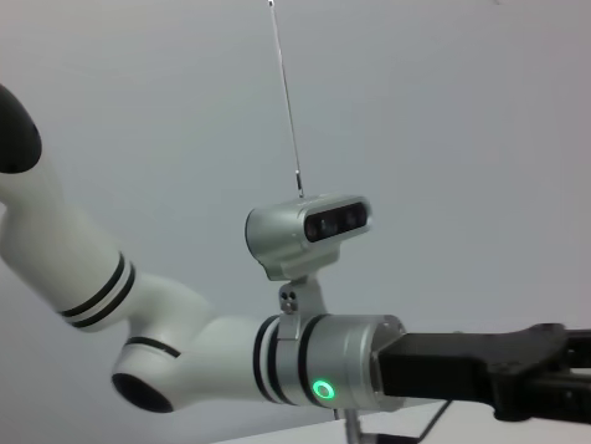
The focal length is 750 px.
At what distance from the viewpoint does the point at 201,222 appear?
86.3 centimetres

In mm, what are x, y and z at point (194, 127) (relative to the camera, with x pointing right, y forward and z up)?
(-115, 853, 108)

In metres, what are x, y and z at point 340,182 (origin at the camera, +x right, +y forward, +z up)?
(0.052, 0.866, 0.046)

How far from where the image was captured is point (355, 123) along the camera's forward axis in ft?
2.818

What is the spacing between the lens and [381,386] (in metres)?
0.504

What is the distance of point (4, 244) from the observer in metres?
0.535

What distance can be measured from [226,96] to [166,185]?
12.3 cm

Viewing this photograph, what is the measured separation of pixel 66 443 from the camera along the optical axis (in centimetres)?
86.0

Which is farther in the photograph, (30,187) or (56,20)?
(56,20)

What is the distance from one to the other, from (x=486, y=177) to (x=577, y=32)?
7.31 inches

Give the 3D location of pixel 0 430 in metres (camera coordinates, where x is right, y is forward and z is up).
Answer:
(-0.337, 0.854, -0.239)

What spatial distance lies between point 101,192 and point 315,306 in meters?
0.394

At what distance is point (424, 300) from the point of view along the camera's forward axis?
884 millimetres

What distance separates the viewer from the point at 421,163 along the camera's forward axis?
34.11 inches

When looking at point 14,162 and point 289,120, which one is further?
point 289,120

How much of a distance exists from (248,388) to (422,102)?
1.412 ft

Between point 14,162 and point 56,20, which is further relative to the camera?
point 56,20

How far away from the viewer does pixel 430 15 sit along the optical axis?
84.9cm

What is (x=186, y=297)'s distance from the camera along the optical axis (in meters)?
0.620

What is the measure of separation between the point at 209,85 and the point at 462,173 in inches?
12.03

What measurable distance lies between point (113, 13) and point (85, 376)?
411mm
